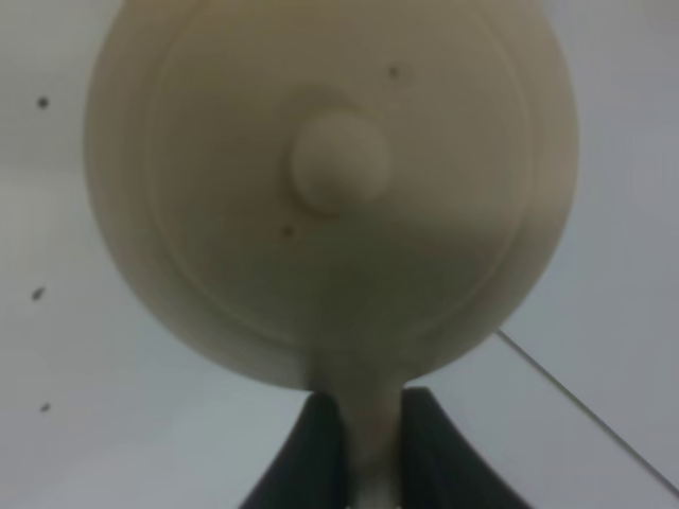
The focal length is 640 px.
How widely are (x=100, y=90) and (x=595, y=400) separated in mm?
261

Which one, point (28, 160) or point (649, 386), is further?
point (649, 386)

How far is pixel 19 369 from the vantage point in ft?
0.78

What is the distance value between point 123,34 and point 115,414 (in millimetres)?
182

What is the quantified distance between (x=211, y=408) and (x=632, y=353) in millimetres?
215

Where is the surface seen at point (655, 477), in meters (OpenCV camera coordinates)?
(0.160, 0.110, 0.324)

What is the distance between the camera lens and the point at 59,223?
0.21 meters

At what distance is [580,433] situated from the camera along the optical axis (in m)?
0.32

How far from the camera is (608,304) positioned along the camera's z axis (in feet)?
0.97

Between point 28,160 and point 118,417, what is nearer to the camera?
point 28,160

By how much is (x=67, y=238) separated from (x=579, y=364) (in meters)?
0.23

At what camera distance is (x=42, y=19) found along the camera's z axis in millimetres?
168

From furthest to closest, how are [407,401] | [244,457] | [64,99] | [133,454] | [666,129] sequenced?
[244,457] > [133,454] > [666,129] > [64,99] > [407,401]

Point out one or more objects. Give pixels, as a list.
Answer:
- loop handle [371, 451]
- squat round tan ceramic teapot [330, 244]

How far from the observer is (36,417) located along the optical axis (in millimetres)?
260

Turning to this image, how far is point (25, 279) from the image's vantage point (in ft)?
0.71

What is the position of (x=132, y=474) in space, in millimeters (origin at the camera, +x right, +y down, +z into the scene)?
(-107, 112, 335)

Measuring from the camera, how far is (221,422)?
36.6 centimetres
